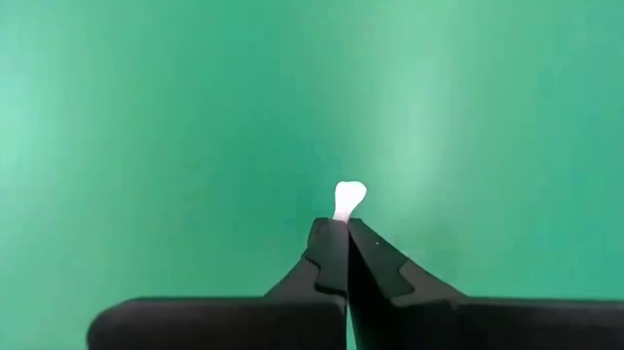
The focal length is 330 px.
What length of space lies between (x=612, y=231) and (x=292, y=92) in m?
0.15

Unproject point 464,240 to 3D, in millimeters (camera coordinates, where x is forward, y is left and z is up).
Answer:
(137, -65, -28)

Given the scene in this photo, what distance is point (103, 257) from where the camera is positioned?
0.14 meters

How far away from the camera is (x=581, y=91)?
5.45 inches

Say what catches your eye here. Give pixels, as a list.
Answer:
- white trinket [342,216]

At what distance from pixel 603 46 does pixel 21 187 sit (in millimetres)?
259

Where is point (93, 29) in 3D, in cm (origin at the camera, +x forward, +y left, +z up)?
(14.2, 9.5, 6.3)

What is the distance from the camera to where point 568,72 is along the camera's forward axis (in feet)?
0.46

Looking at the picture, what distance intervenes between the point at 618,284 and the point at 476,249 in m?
0.06

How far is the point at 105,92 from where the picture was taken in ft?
0.46

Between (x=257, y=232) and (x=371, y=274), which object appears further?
(x=257, y=232)

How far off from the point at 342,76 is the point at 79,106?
11.5 cm

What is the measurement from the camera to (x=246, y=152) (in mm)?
140

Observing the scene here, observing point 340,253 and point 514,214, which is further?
point 514,214

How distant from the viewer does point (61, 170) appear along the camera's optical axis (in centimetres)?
14.0

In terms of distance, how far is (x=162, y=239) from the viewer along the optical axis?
13.8cm

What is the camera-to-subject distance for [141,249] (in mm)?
138
